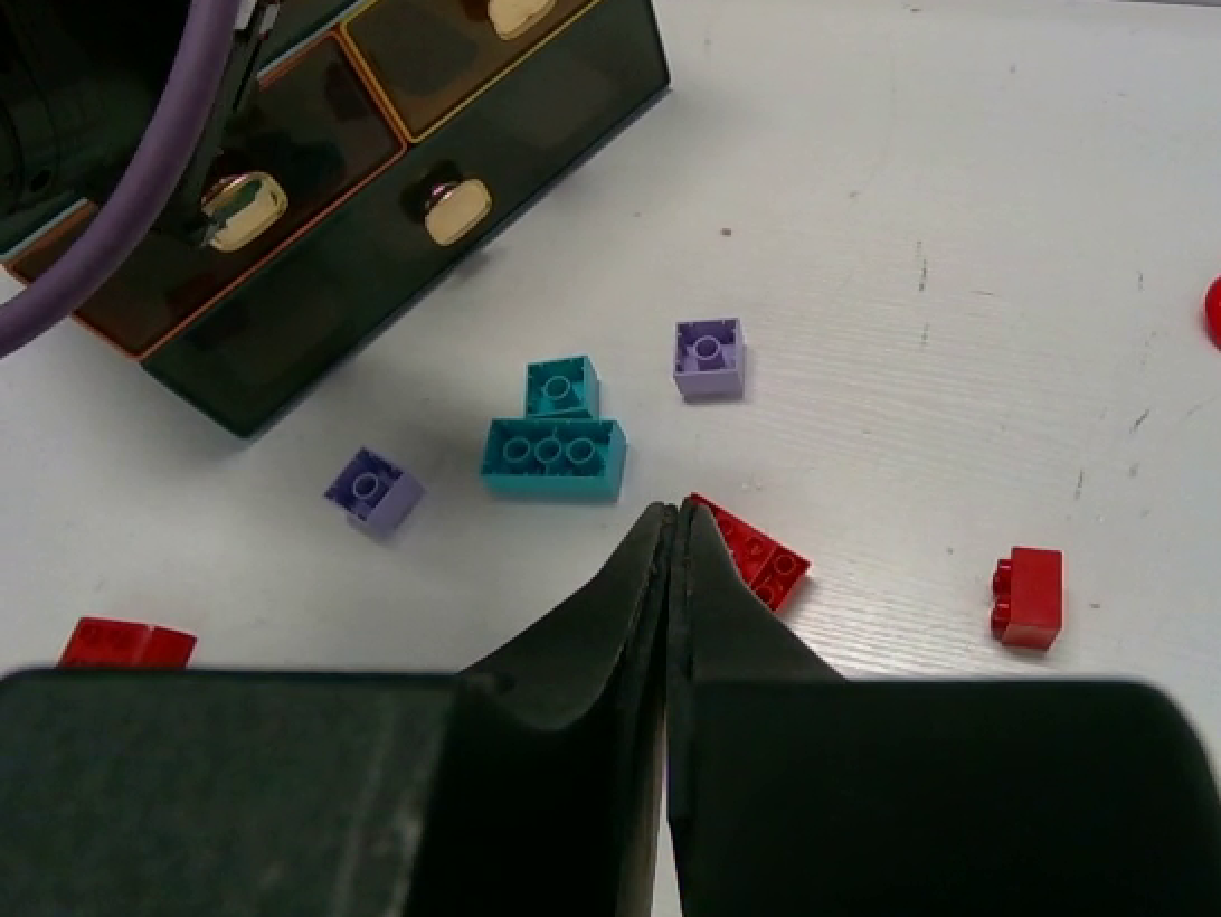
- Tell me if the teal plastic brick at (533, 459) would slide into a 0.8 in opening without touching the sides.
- No.
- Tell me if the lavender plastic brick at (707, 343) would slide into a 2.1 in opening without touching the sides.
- Yes.
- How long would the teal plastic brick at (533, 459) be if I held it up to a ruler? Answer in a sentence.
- End to end, the teal plastic brick at (533, 459) spans about 2.7 in.
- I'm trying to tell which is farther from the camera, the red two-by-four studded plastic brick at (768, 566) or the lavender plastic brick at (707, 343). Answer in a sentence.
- Between the lavender plastic brick at (707, 343) and the red two-by-four studded plastic brick at (768, 566), the one that lies farther from the camera is the lavender plastic brick.
